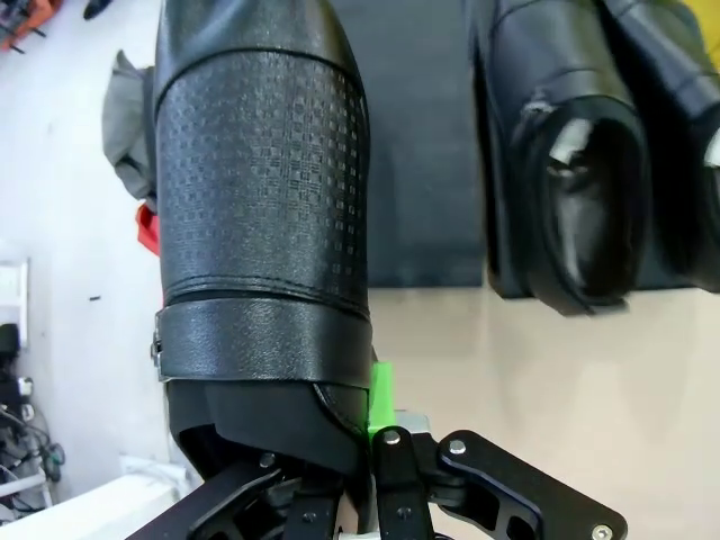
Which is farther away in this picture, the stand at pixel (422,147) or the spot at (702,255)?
the stand at pixel (422,147)

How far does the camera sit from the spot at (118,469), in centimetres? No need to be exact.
153 centimetres

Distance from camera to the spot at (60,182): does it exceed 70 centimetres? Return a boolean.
true

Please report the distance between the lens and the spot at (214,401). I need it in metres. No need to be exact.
0.09 metres

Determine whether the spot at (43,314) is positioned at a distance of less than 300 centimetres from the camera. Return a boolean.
true

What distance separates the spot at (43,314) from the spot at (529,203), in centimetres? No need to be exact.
231 centimetres

